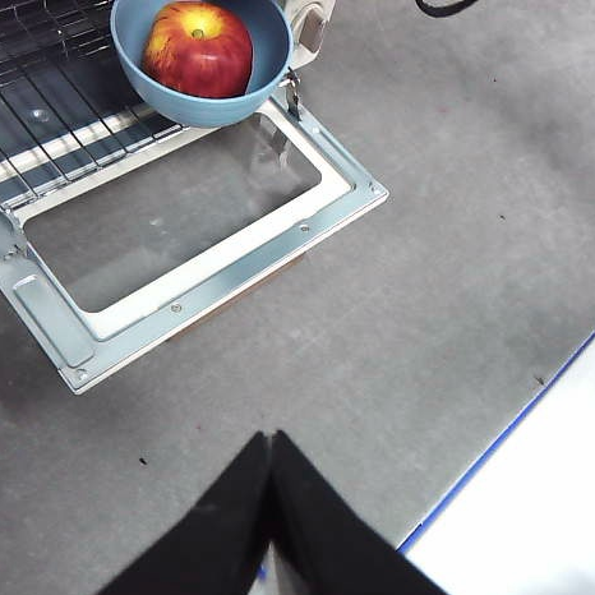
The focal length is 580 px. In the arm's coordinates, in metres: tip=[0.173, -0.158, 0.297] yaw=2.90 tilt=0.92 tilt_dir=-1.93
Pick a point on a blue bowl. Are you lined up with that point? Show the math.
Blue bowl: at (212, 111)
Spot straight below the gripper: (204, 591)
Error right in the picture: about -0.018 m
Error up in the picture: about 0.287 m
Picture right, in the arm's axes = (cos(yaw), sin(yaw)) = (cos(2.90), sin(2.90)) = (-0.971, 0.239)
Picture up, in the arm's axes = (-sin(yaw), cos(yaw)) = (-0.239, -0.971)
Move = error right * picture right + error up * picture up = -0.018 * (-0.971, 0.239) + 0.287 * (-0.239, -0.971) = (-0.051, -0.283) m
Goal = tip + move = (0.173, -0.158) + (-0.051, -0.283) = (0.122, -0.441) m
Length of the move = sqrt((-0.051)^2 + (-0.283)^2) = 0.288 m
Lined up (within 0.02 m)? 0.288 >= 0.02, so no
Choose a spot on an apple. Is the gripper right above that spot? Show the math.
Apple: at (198, 54)
Spot straight below the gripper: (204, 591)
Error right in the picture: about -0.030 m
Error up in the picture: about 0.323 m
Picture right, in the arm's axes = (cos(yaw), sin(yaw)) = (cos(2.90), sin(2.90)) = (-0.971, 0.239)
Picture up, in the arm's axes = (-sin(yaw), cos(yaw)) = (-0.239, -0.971)
Move = error right * picture right + error up * picture up = -0.030 * (-0.971, 0.239) + 0.323 * (-0.239, -0.971) = (-0.048, -0.321) m
Goal = tip + move = (0.173, -0.158) + (-0.048, -0.321) = (0.125, -0.479) m
Length of the move = sqrt((-0.048)^2 + (-0.321)^2) = 0.325 m
Lined up (within 0.02 m)? 0.325 >= 0.02, so no
